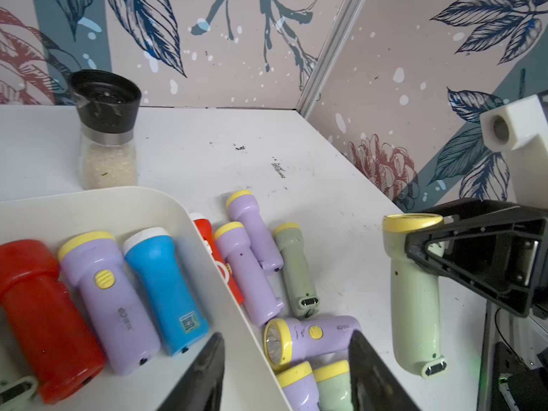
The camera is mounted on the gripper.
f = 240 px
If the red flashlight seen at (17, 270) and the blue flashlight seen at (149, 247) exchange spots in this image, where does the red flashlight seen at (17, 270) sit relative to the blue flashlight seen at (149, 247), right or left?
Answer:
right
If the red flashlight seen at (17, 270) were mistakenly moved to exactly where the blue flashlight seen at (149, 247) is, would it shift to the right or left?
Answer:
right
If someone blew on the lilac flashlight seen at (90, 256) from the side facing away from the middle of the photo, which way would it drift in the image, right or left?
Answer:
right
